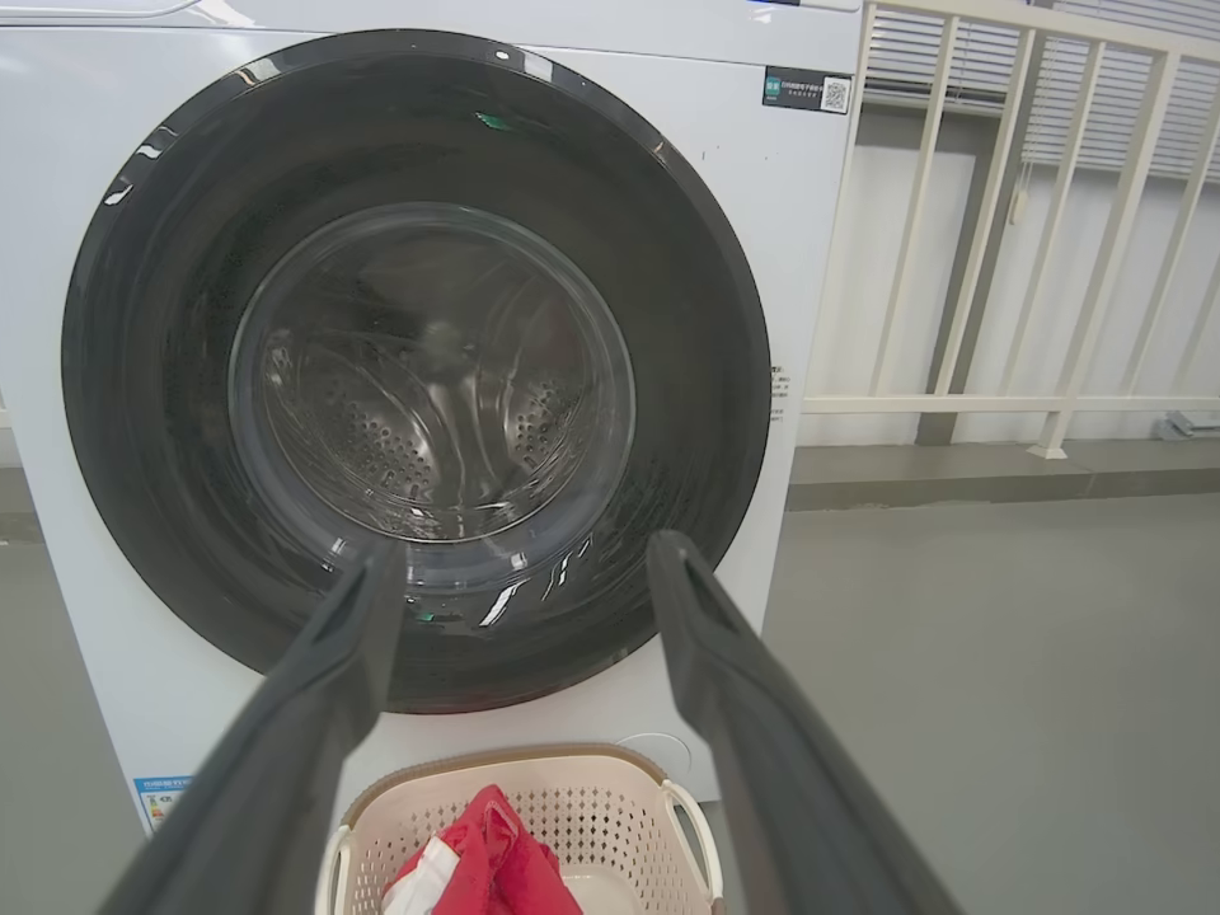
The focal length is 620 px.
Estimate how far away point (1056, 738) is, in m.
0.733
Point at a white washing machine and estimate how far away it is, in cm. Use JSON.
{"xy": [392, 243], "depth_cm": 42.7}
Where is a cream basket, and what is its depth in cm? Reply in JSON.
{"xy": [590, 792], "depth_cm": 56.8}
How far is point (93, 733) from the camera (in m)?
0.733
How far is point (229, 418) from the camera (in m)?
0.440
